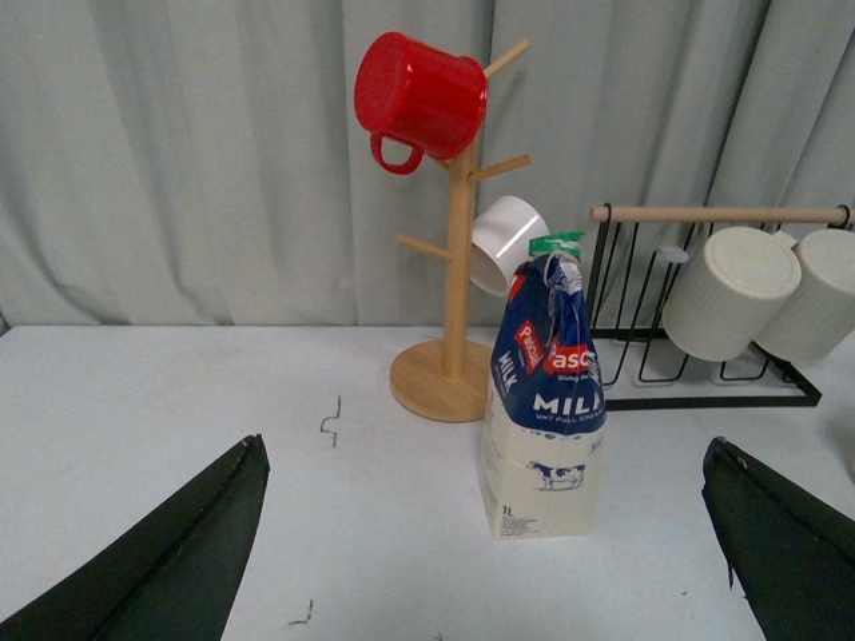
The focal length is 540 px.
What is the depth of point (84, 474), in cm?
43.0
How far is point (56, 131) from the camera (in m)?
0.47
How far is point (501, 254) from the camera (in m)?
0.47
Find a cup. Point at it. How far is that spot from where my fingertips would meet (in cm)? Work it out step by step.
Where the fingertips would meet: at (474, 440), depth ≈ 10.2 cm
Cup: at (420, 96), depth ≈ 34.4 cm
Ahead = object depth - fingertip depth = 34.4 - 10.2 = 24.2 cm
Right of the fingertips ≈ -1.4 cm
Down from the fingertips ≈ -17.1 cm
Total distance = √(ahead² + right² + down²) = √(24.2² + (-1.4)² + (-17.1)²) = 29.7 cm
